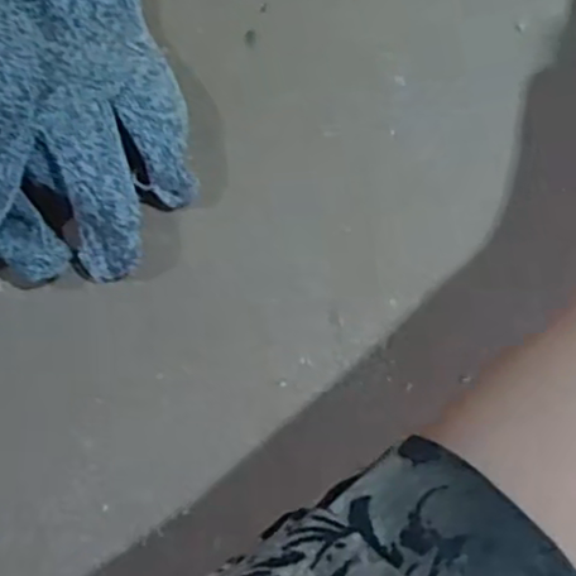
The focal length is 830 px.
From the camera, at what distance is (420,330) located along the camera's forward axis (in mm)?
296

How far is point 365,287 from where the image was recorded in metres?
0.298

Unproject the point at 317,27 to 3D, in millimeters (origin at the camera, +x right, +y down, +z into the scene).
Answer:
(12, -102, 319)

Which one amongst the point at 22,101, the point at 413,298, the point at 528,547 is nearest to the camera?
the point at 528,547

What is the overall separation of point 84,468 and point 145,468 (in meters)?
0.021

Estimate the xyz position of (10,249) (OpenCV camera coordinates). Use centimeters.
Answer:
(-9.3, -1.3, 27.0)

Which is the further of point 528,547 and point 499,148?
point 499,148

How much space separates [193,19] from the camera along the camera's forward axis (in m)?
0.312

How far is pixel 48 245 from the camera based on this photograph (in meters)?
0.279

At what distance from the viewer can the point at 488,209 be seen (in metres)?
0.308

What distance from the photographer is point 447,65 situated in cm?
32.0

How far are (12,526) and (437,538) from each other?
0.570ft

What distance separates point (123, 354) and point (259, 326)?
49 millimetres

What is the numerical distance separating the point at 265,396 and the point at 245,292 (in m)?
0.037

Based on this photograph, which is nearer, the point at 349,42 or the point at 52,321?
the point at 52,321

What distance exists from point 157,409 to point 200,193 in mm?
78

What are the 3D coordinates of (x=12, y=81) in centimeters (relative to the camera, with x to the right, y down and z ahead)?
(-9.2, -6.9, 26.5)

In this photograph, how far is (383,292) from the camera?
298 millimetres

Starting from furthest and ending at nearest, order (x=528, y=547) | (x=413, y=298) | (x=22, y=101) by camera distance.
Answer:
(x=413, y=298) → (x=22, y=101) → (x=528, y=547)

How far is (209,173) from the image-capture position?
301 millimetres

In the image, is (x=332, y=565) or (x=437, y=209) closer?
(x=332, y=565)

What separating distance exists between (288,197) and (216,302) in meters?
0.047

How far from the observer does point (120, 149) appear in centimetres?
27.6
